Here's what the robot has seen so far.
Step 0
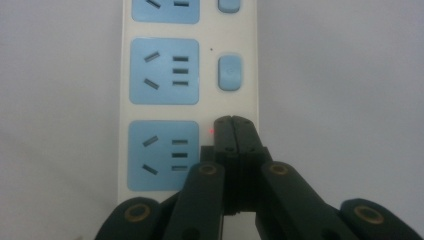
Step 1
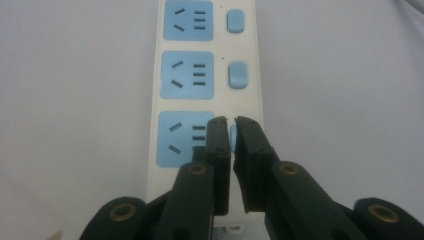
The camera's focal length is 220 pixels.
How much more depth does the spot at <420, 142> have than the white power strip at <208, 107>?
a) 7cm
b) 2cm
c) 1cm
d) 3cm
d
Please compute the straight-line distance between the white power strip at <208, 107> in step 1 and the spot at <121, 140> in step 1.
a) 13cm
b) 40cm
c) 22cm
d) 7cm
d
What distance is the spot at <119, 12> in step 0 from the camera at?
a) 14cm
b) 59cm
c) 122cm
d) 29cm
a
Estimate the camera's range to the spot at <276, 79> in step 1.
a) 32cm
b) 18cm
b
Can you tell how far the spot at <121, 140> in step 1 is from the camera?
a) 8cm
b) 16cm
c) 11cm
b
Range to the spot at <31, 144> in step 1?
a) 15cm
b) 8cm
a
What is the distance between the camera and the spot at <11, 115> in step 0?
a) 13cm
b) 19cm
a
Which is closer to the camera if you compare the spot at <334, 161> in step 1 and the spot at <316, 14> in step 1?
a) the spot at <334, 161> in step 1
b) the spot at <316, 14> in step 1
a
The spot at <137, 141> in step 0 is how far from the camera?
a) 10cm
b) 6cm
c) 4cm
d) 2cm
a
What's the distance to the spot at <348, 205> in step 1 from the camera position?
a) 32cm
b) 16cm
b
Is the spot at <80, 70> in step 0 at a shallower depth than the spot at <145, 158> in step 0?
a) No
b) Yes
a
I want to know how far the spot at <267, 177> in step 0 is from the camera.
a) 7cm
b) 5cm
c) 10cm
a
